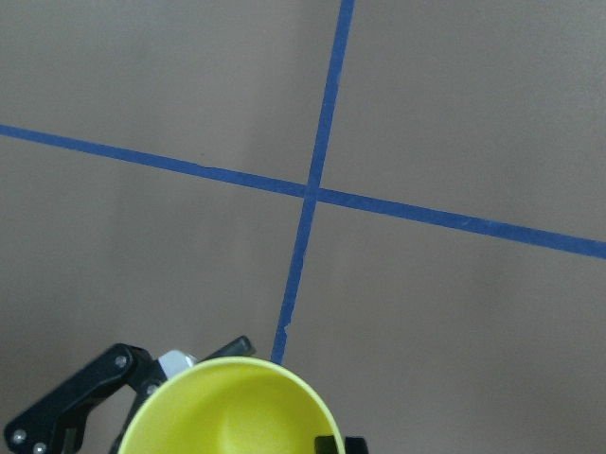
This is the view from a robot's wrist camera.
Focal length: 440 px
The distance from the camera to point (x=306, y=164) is 0.362 meters.
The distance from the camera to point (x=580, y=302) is 0.295 meters.
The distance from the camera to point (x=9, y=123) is 0.481 meters.
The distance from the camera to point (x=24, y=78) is 0.472 meters.
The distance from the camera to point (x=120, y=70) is 0.427 meters.
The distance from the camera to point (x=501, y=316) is 0.311 meters.
